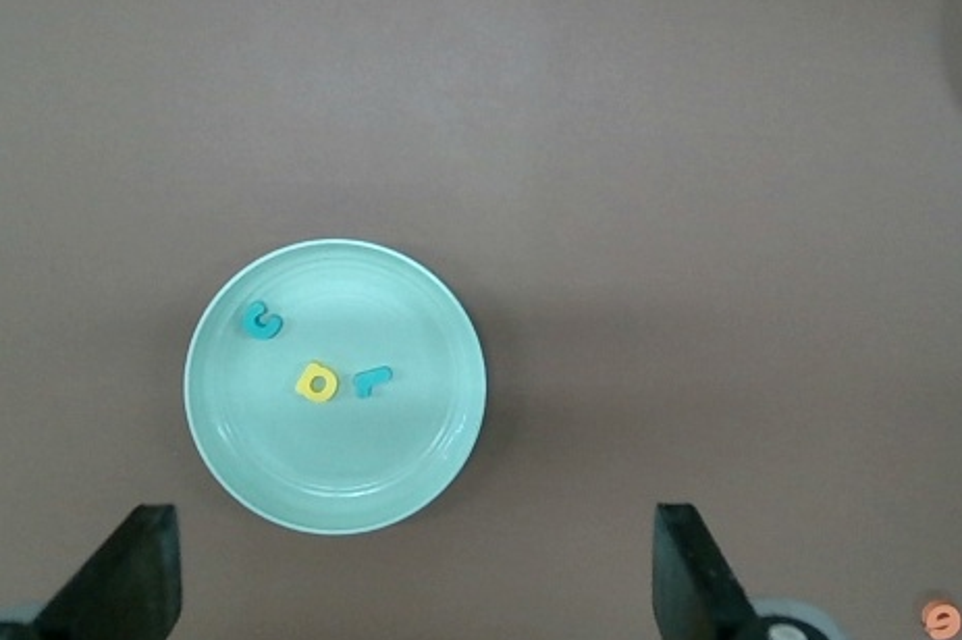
Check whether the green plate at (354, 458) lies right of the TCP. Yes or no?
Answer:
no
In gripper-forward terms, how far away is the green plate from the tips?
Answer:
37.9 centimeters
